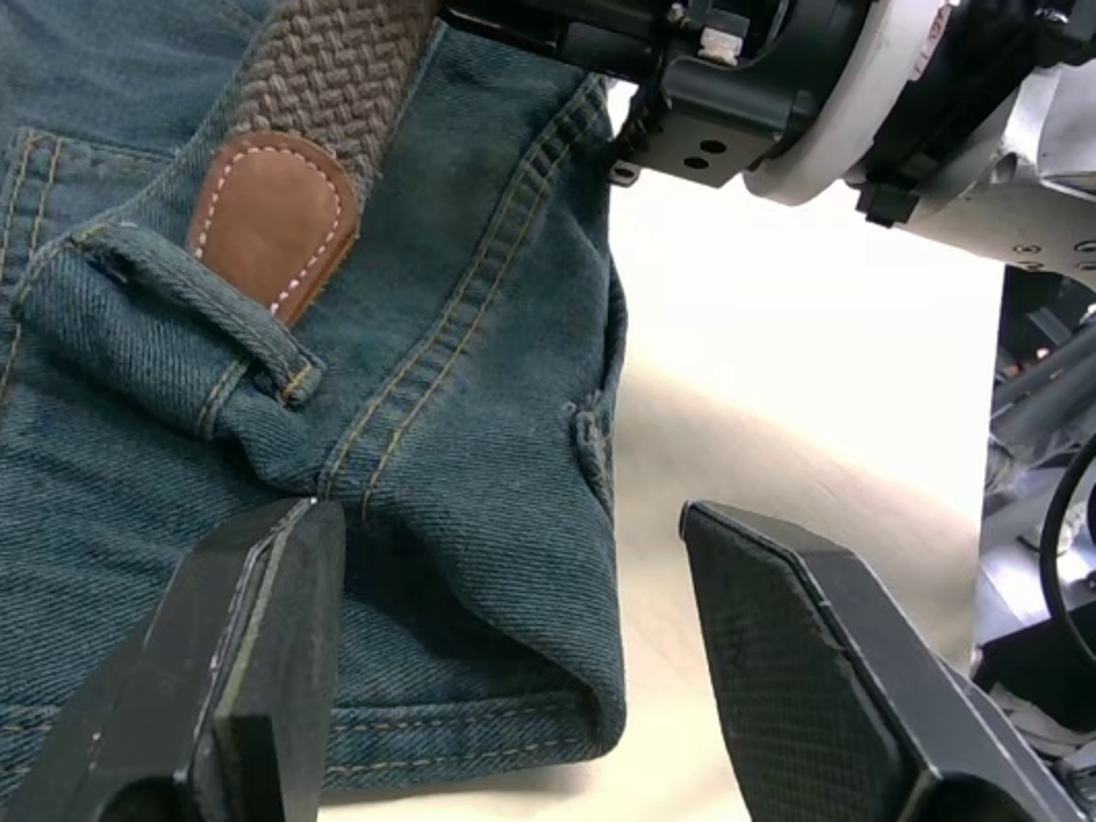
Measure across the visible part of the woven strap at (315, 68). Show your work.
True size ~ 3.1 cm
Edges: (257, 46), (402, 101)
Apparent size = sqrt((402 - 257)**2 + (101 - 46)**2) = 155 px
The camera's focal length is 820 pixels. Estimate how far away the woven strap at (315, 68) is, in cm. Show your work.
Distance = focal length * true size / apparent size = 820 * 3.1 / 155 = 16.4 cm
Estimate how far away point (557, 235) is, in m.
0.198
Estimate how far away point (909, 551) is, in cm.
25.2
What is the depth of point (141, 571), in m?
0.128
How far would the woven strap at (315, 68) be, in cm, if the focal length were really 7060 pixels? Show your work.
Distance = focal length * true size / apparent size = 7060 * 3.1 / 155 = 141.2 cm
